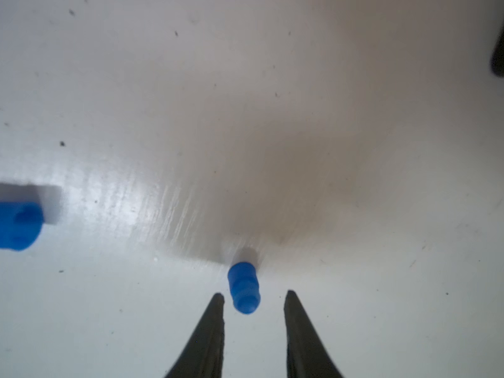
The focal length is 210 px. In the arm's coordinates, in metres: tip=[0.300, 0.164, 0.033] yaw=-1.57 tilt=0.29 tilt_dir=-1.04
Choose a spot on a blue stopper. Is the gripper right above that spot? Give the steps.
Blue stopper: pixel (243, 284)
Spot straight below the gripper: (245, 285)
Offset right in the image ≈ -0.001 m
Offset up in the image ≈ 0.000 m
Image right, in the arm's axes = (cos(yaw), sin(yaw)) = (cos(-1.57), sin(-1.57)) = (0.001, -1.000)
Image up, in the arm's axes = (-sin(yaw), cos(yaw)) = (1.000, 0.001)
Move = offset right * image right + offset up * image up = -0.001 * (0.001, -1.000) + 0.000 * (1.000, 0.001) = (0.000, 0.001) m
Target = tip + move = (0.300, 0.164) + (0.000, 0.001) = (0.300, 0.165) m
Distance to move = sqrt(0.000^2 + 0.001^2) = 0.001 m
Lined up (within 0.02 m)? 0.001 < 0.02, so yes
